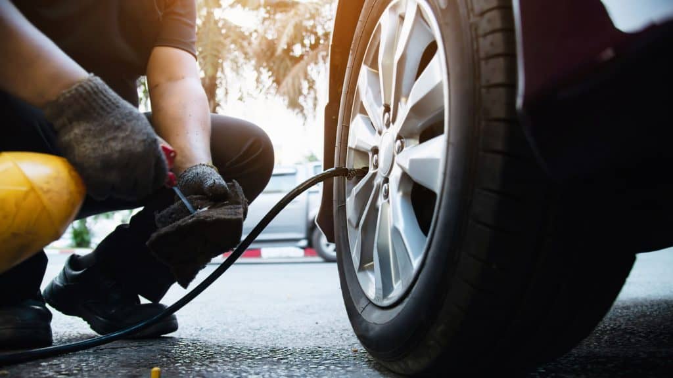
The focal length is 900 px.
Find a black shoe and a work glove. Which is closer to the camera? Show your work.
Black shoe: pixel (103, 302), depth ≈ 167.9 cm
Work glove: pixel (108, 141), depth ≈ 122.0 cm
Compare the depths: 122.0 < 167.9
Closer to the camera: work glove
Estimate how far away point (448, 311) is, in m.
1.16
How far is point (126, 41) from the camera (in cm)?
160.3
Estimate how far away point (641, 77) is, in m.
1.00
